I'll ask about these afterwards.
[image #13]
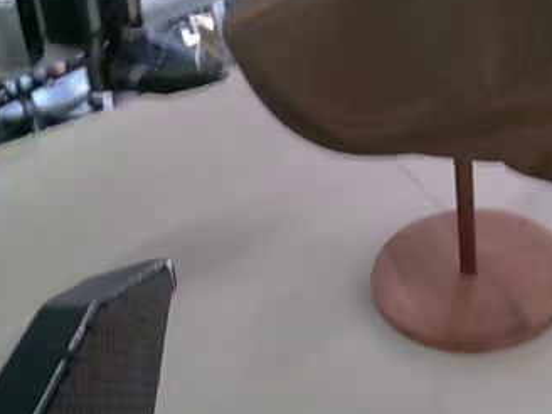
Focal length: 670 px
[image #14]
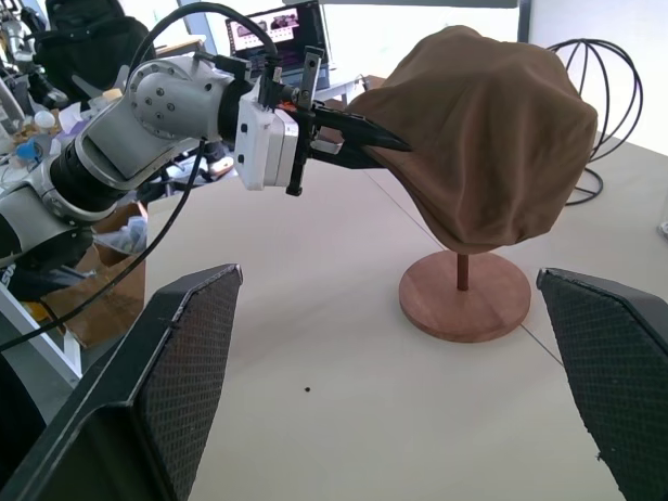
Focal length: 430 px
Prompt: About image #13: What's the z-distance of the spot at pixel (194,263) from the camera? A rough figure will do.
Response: 553 mm.

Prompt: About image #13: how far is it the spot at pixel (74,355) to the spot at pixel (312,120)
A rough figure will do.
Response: About 280 mm apart.

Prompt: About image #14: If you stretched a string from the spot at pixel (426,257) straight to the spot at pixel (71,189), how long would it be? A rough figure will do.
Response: Estimated: 378 mm.

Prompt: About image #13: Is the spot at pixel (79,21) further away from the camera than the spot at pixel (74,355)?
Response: Yes

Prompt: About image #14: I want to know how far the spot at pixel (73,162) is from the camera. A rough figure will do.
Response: I'd estimate 339 mm.

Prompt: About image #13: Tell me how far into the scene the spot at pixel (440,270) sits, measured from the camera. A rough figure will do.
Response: It's roughly 471 mm from the lens.

